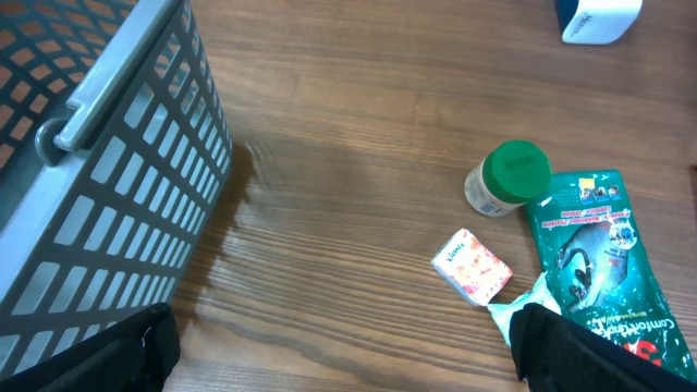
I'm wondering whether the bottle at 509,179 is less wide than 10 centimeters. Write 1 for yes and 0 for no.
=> 1
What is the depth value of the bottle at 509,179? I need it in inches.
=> 14.5 inches.
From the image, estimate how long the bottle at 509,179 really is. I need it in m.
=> 0.098 meters.
